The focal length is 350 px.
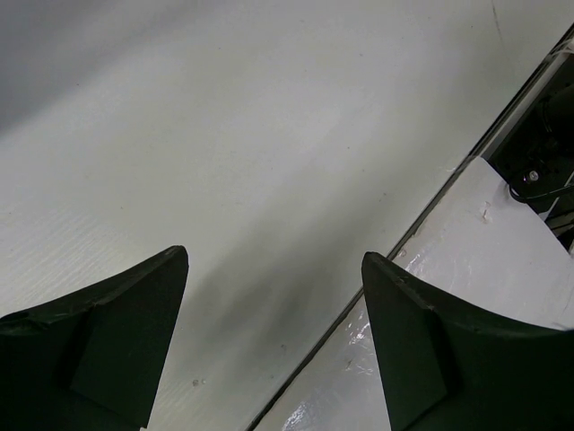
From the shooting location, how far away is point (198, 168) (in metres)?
0.26

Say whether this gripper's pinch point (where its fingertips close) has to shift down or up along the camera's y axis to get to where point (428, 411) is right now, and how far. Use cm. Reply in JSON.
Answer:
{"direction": "down", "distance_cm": 2.8}

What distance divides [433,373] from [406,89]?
12.00 inches

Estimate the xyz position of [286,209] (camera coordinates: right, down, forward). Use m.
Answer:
(0.000, -0.007, 0.268)

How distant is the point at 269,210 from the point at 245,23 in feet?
0.55

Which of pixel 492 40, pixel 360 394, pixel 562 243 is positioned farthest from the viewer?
pixel 492 40

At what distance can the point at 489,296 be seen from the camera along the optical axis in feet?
0.95

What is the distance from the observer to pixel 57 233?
0.740 ft

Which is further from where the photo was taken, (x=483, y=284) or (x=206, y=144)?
(x=483, y=284)

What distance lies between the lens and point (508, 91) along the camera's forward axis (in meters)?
0.36

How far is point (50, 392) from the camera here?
6.6cm

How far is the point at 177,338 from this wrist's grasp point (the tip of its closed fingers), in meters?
0.12

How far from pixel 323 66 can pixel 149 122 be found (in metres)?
0.16

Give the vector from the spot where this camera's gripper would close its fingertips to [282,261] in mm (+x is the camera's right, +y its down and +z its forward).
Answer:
(2, 15, 108)

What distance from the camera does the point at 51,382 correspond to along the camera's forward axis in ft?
0.21

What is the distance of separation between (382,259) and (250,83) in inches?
8.33

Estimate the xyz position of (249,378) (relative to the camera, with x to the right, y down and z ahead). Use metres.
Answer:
(-0.025, 0.106, 0.232)

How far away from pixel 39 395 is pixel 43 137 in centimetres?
22.9

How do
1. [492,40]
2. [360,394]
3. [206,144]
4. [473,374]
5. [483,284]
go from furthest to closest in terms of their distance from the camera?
1. [492,40]
2. [483,284]
3. [206,144]
4. [360,394]
5. [473,374]

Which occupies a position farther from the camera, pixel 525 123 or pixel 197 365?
pixel 525 123

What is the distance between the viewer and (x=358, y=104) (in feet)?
1.01

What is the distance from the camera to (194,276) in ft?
0.79

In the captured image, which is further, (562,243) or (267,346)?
(562,243)

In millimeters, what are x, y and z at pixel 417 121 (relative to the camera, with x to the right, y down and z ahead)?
(119, -89, 320)

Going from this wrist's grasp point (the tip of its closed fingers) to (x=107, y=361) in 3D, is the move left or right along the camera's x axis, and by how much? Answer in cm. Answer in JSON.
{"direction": "left", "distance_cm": 3.8}

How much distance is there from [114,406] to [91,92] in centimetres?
23.7

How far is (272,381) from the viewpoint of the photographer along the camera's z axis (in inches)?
9.26
